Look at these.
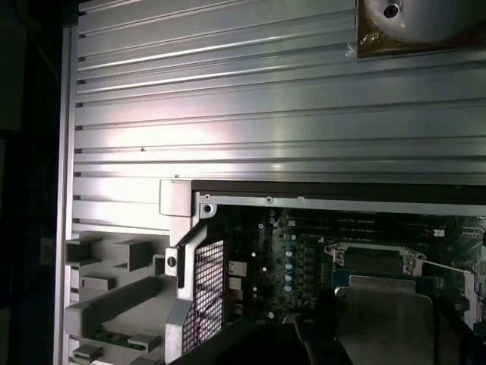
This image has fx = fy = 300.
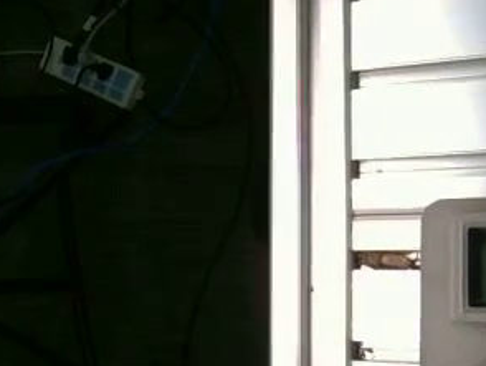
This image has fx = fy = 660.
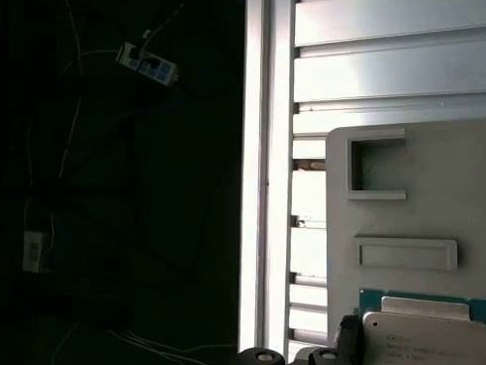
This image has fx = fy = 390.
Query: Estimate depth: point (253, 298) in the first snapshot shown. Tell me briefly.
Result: 35.1 cm from the camera.
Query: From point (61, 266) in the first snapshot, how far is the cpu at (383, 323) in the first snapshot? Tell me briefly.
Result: Around 47.2 cm, point to point.
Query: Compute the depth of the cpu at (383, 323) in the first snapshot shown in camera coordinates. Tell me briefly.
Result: It's roughly 15.0 cm from the lens.
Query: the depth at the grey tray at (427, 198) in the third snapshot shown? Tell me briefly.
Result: About 22.4 cm.
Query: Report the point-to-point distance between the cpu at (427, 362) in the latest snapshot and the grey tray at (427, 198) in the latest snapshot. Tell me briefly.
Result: 10.5 cm or so.
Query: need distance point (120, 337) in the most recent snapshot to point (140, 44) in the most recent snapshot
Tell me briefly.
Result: About 99.2 cm apart.
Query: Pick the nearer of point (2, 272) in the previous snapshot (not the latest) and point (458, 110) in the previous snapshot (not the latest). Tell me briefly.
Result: Point (458, 110) in the previous snapshot (not the latest), I think.
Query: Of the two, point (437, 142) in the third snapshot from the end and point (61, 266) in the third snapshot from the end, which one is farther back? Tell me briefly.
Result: Point (61, 266) in the third snapshot from the end sits farther back.
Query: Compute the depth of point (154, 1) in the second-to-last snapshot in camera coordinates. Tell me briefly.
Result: Roughly 127.4 cm from the viewpoint.
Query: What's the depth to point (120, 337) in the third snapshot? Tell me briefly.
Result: Depth: 130.8 cm.
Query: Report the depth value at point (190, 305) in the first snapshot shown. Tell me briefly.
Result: Around 24.2 cm.
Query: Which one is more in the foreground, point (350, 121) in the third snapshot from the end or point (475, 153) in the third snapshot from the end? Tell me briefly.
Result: Point (475, 153) in the third snapshot from the end is closest.
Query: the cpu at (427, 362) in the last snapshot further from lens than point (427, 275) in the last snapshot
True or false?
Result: false
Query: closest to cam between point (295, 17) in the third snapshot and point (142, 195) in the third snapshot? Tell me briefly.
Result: Point (295, 17) in the third snapshot.
